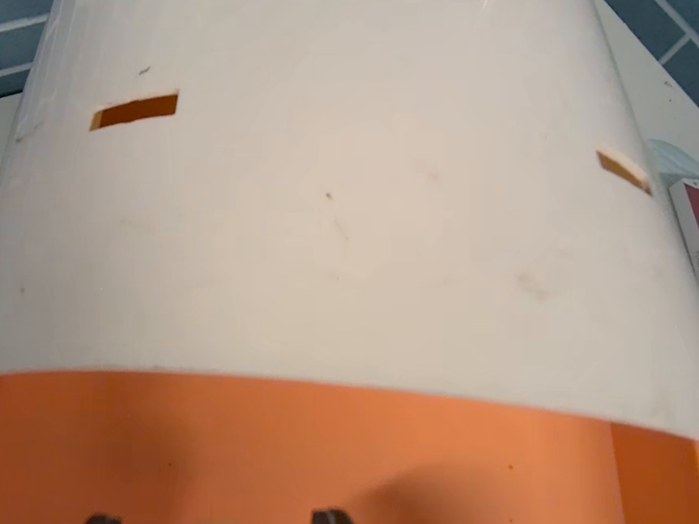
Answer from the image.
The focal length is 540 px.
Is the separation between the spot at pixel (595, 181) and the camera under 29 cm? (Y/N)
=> Y
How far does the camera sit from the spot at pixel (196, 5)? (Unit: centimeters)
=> 13.1
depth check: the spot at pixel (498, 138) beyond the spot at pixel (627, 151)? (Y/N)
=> N
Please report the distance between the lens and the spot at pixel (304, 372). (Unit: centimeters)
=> 9.2
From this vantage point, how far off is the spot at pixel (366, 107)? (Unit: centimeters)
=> 12.6
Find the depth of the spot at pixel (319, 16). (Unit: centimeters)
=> 13.4
